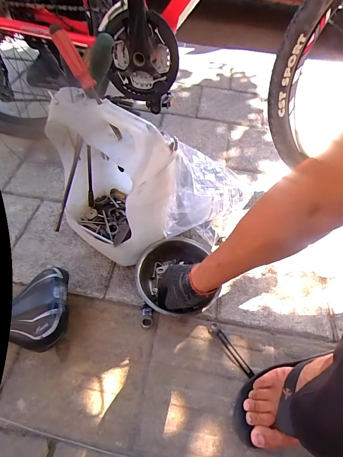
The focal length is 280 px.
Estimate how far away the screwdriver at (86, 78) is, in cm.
44.9
